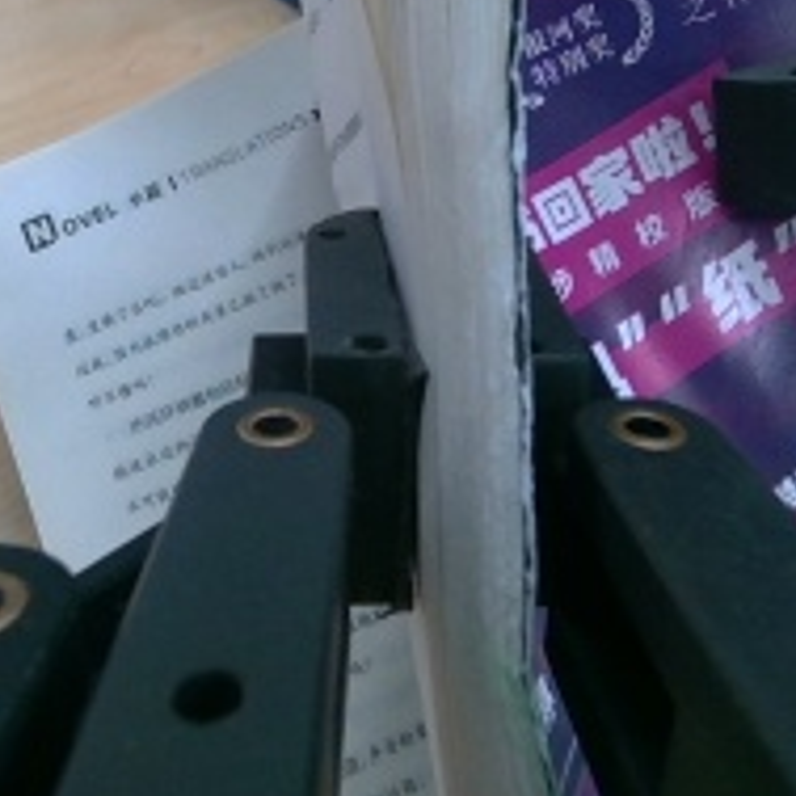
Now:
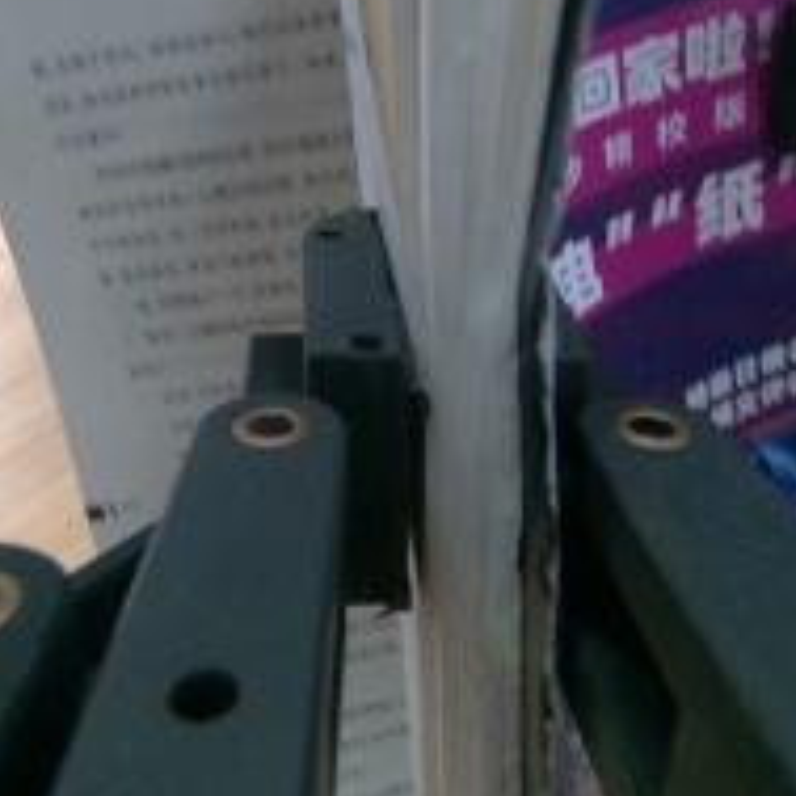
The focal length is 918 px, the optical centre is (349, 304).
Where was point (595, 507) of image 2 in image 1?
on the gripper
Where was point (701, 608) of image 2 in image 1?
on the gripper
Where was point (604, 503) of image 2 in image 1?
on the gripper
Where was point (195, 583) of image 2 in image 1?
on the gripper
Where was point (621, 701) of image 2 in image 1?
on the gripper
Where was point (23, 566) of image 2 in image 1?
on the gripper
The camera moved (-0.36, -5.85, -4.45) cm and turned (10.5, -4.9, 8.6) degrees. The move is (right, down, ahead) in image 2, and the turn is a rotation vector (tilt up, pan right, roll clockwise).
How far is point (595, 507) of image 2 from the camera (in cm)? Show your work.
In image 1: it moves with the camera, so can't triangulate
Depth by eye ≈ 6.9 cm
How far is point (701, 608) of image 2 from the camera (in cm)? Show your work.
In image 1: it moves with the camera, so can't triangulate
Depth by eye ≈ 5.5 cm
